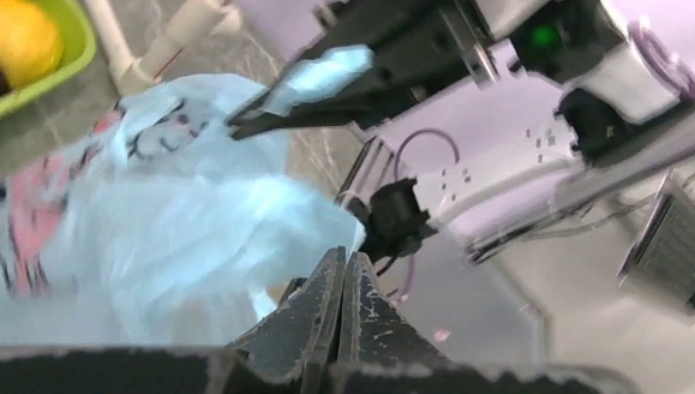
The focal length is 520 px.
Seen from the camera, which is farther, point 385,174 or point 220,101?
point 385,174

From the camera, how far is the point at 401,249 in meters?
0.653

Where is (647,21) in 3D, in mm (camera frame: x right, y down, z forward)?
(434, -254, 725)

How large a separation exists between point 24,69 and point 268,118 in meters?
0.324

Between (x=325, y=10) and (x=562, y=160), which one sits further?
(x=562, y=160)

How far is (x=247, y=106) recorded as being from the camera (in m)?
0.270

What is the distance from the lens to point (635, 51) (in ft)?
1.417

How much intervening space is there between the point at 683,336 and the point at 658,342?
5.8 cm

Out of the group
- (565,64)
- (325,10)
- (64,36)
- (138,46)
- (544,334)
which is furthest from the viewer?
(544,334)

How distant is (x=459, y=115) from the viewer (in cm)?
89.2

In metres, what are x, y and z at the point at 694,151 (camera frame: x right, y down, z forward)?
(0.499, -0.065, 0.718)

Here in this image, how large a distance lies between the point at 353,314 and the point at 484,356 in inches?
33.20

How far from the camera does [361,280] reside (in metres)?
0.115

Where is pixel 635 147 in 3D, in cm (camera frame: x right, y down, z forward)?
(31.3, -5.4, 54.6)

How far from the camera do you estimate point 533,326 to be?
1056 mm

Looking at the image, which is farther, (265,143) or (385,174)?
(385,174)

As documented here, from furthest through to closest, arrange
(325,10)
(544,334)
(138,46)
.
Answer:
(544,334) > (138,46) > (325,10)

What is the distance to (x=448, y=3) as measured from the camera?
9.20 inches

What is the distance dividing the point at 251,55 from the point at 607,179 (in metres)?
0.592

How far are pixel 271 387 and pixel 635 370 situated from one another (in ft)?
4.962

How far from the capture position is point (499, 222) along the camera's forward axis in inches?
38.33

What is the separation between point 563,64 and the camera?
1.141 feet

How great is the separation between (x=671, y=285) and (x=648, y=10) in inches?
18.26
